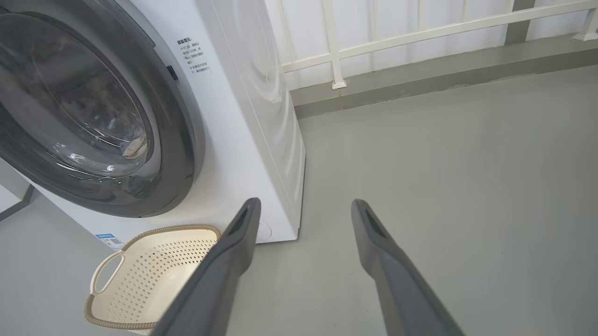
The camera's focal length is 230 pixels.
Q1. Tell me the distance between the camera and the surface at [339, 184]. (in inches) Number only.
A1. 28.2

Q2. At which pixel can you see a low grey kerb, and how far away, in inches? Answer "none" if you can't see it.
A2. [444, 70], 39.2in

